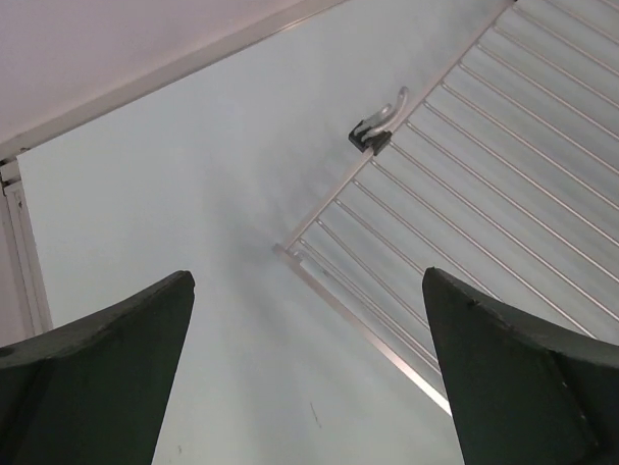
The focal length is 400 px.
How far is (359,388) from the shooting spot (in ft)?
1.177

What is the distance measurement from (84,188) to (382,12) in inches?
14.67

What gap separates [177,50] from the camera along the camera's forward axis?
0.440m

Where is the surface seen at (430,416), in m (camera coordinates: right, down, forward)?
(0.106, 0.161, 0.346)

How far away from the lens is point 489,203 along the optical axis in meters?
0.365

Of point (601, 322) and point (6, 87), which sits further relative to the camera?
point (6, 87)

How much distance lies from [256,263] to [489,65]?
0.298 m

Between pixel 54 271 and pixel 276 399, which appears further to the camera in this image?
pixel 54 271

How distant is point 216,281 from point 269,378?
0.106 metres

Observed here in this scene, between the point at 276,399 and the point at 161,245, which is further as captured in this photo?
the point at 161,245

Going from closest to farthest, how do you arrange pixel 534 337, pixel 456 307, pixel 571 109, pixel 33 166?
pixel 534 337 < pixel 456 307 < pixel 571 109 < pixel 33 166

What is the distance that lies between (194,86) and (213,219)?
152 millimetres

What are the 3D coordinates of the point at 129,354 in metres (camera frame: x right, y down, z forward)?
(-0.048, 0.032, 0.105)

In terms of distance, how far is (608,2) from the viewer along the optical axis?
1.207 feet

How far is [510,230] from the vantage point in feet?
1.176

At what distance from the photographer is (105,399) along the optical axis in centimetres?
9.4

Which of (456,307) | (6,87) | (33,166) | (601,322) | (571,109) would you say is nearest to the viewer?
(456,307)

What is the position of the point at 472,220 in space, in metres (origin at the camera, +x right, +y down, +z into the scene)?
(0.150, -0.011, 0.365)

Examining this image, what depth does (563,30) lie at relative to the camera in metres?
0.375

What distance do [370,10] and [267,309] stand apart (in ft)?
1.063

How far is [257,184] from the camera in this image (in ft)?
1.326

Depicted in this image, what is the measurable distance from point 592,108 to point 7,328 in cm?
65.7

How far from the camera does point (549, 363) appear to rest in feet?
0.209
